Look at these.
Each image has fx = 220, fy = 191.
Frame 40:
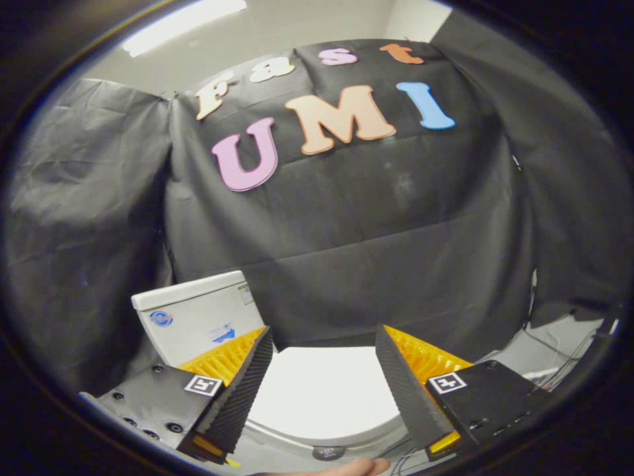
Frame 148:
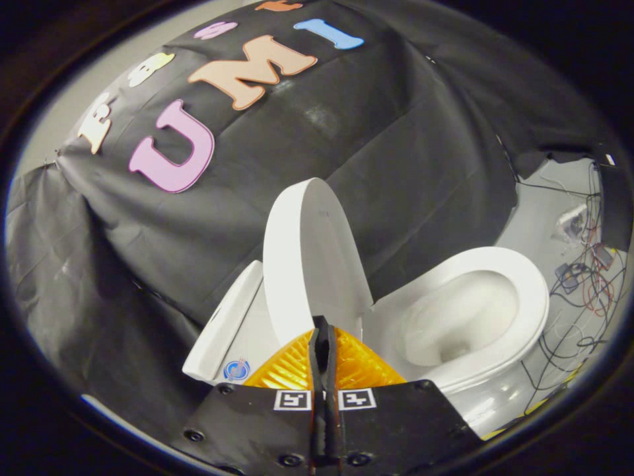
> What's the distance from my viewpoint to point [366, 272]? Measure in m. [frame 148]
0.716 m.
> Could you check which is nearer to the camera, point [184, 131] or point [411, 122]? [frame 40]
Point [411, 122].
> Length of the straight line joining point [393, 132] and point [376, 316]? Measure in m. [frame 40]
0.744 m.
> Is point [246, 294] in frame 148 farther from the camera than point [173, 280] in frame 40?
No.
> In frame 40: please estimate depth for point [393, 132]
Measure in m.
0.644 m.
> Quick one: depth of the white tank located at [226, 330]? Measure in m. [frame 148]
0.286 m.
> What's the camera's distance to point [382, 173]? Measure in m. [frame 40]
0.675 m.
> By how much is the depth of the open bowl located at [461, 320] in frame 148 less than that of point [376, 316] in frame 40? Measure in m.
0.319 m.
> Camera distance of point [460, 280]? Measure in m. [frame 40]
0.634 m.
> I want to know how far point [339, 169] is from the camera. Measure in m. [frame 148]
0.621 m.
